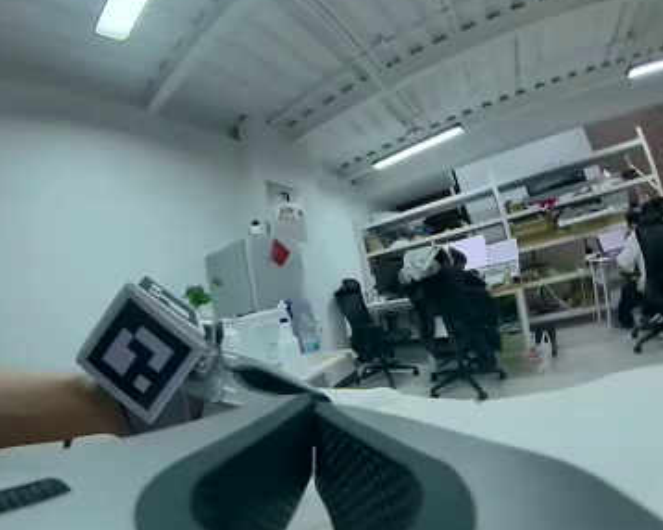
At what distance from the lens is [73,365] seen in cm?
111.8

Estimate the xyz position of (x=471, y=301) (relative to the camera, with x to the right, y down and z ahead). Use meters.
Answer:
(1.009, 0.259, 1.904)

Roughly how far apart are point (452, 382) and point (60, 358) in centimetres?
283.1

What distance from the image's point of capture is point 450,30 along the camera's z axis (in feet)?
6.02

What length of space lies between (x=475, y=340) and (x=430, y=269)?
61.2 centimetres

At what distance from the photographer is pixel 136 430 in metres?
0.16

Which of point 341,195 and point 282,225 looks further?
point 341,195

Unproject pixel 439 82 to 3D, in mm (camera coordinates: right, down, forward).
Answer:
(1165, -1913, 2555)

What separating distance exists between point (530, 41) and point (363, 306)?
3215mm

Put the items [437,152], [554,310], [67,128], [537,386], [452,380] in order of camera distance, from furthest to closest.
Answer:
[437,152] → [554,310] → [452,380] → [537,386] → [67,128]

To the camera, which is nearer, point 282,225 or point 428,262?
point 428,262

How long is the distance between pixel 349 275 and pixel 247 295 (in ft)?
7.14

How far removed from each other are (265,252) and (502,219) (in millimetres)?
2787

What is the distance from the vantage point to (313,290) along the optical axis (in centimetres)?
267.6

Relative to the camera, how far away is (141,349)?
138 millimetres

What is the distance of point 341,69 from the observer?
2.16 m

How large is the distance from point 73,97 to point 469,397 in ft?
11.93

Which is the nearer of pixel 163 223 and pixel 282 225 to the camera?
pixel 163 223

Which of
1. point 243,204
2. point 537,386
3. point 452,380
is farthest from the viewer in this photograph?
point 243,204

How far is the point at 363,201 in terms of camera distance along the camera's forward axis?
468.8 centimetres

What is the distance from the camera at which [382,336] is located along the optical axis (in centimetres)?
264.7

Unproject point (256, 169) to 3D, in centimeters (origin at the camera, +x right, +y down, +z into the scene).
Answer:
(-67.7, -87.4, 240.4)

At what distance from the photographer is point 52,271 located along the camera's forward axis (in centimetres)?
113.2
